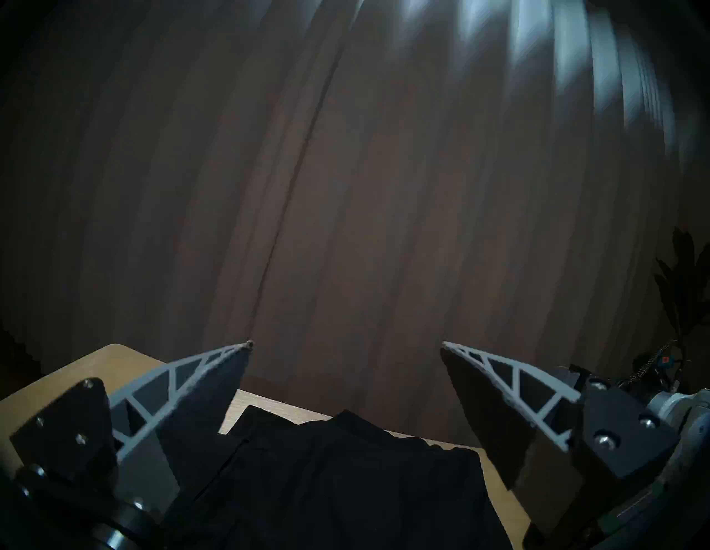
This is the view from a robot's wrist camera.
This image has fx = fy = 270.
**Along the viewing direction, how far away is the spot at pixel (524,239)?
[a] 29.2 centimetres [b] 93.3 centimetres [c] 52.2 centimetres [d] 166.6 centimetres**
[b]

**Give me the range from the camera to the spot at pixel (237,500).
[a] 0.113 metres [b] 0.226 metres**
[b]

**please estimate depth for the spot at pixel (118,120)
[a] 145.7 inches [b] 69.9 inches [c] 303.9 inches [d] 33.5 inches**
[d]

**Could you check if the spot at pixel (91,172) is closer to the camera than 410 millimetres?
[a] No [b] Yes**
[a]

